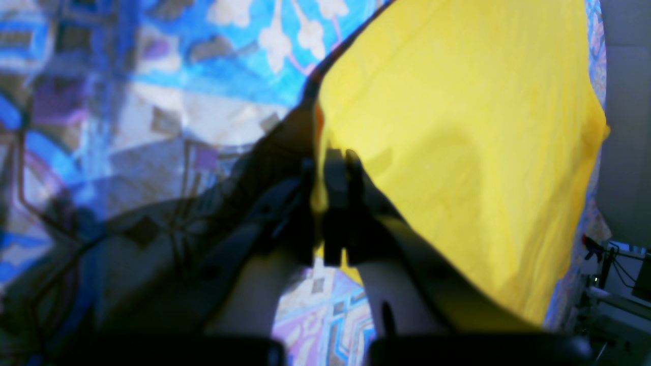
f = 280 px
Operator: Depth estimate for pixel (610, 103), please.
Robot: 61.3 centimetres
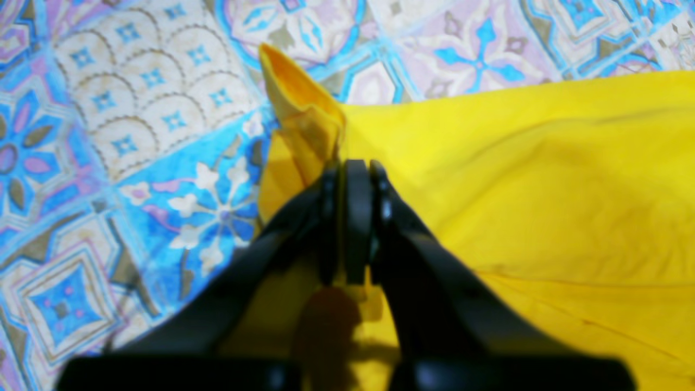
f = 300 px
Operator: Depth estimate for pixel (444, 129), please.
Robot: 17.3 centimetres
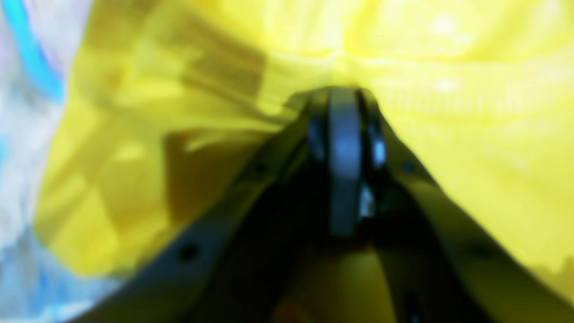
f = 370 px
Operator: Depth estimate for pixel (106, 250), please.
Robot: 11.9 centimetres
